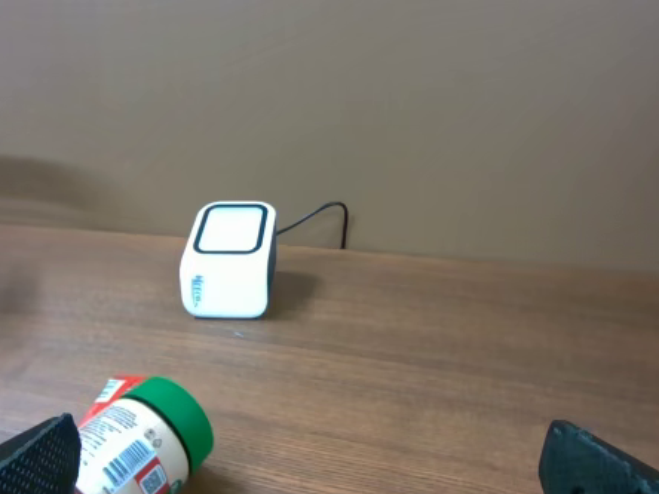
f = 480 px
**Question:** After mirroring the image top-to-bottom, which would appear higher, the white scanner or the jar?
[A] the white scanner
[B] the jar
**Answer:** [B]

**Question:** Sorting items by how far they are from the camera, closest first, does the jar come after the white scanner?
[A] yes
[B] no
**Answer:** [B]

